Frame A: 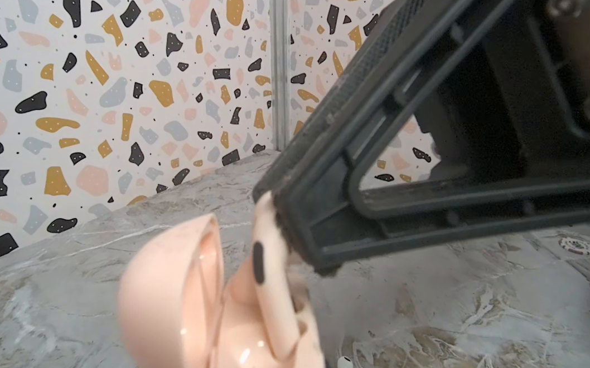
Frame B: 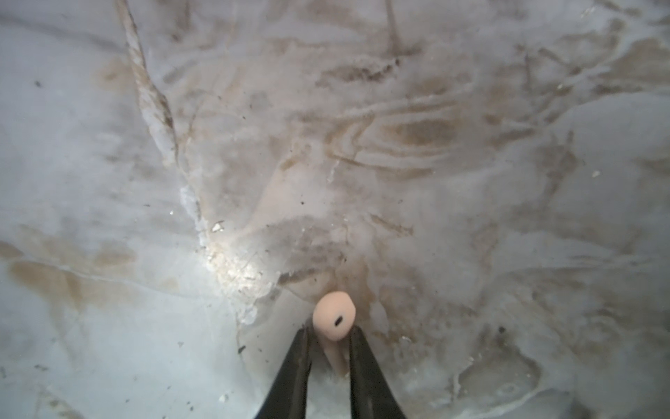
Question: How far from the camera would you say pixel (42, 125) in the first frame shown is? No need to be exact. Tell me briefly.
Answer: 57 cm.

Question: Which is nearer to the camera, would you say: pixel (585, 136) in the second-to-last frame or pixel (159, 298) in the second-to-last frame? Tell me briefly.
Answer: Looks like pixel (159, 298) in the second-to-last frame.

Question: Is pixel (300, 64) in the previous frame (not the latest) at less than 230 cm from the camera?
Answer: Yes

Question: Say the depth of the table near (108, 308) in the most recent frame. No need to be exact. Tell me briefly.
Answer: About 9 cm.

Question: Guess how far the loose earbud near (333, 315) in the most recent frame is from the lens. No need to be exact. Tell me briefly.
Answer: Somewhere near 9 cm.

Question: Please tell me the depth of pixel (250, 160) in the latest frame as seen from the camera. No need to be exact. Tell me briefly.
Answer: 9 cm.

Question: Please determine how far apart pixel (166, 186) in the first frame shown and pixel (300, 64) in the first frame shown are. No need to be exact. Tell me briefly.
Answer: It's about 43 cm.

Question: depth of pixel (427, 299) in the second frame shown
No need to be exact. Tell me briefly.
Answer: I'd estimate 10 cm.

